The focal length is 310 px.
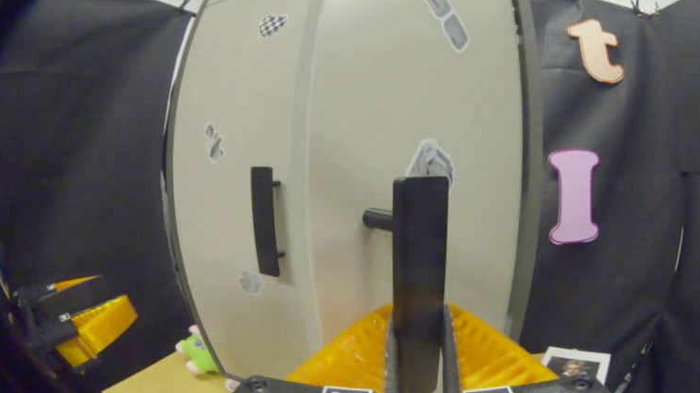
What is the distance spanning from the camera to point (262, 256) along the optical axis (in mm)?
352

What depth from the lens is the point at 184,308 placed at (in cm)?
92.7

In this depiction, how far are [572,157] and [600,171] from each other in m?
0.108

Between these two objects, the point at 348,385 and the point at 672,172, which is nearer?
the point at 348,385

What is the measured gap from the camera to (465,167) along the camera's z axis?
11.43 inches

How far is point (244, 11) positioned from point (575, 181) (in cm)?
94.7

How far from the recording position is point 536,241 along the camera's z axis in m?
0.274

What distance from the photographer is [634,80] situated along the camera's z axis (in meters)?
0.567

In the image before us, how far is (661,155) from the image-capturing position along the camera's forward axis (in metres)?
0.558

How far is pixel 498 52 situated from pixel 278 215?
34.3 centimetres

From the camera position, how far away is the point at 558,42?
67.7 centimetres

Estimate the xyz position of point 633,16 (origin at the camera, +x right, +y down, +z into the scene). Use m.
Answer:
(0.979, -0.783, 0.517)

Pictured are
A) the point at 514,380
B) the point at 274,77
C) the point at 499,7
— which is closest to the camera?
the point at 514,380

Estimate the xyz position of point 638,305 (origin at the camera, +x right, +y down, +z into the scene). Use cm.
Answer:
(97.7, 46.2, 61.8)

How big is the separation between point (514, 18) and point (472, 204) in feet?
0.852

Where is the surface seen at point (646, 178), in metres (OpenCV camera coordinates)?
(0.908, -0.064, 0.594)

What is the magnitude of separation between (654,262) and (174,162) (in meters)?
1.329

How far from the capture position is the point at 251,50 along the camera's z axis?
37.3cm

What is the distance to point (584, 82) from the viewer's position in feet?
2.163

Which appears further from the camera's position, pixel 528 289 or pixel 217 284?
pixel 217 284

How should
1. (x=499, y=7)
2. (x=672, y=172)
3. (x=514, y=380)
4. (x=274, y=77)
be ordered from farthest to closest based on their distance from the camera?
(x=672, y=172)
(x=274, y=77)
(x=499, y=7)
(x=514, y=380)

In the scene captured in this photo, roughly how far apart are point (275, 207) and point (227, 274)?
15.8 centimetres

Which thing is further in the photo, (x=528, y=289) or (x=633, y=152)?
(x=633, y=152)
